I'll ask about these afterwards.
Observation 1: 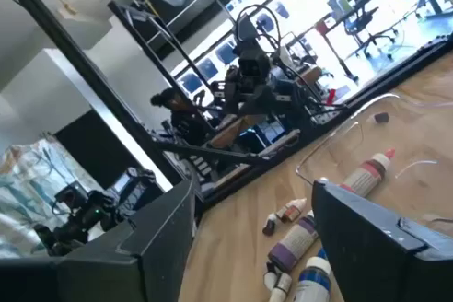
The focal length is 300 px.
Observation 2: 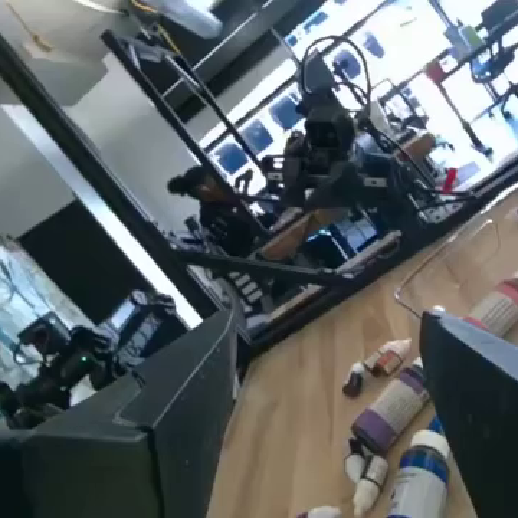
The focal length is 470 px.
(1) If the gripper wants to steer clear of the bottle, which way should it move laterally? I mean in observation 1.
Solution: left
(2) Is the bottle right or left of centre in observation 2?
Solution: right
